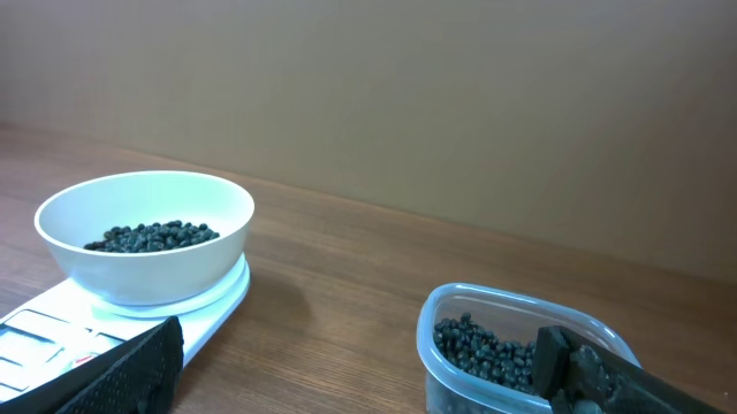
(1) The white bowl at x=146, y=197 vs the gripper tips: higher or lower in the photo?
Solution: higher
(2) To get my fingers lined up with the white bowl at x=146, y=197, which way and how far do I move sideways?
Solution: left 229 mm
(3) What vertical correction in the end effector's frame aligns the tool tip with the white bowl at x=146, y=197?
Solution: down 81 mm
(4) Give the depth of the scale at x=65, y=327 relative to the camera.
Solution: 293 mm
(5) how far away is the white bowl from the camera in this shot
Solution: 387 mm
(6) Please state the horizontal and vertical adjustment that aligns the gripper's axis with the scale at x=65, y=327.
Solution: left 239 mm and down 138 mm
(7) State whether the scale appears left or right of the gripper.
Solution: left
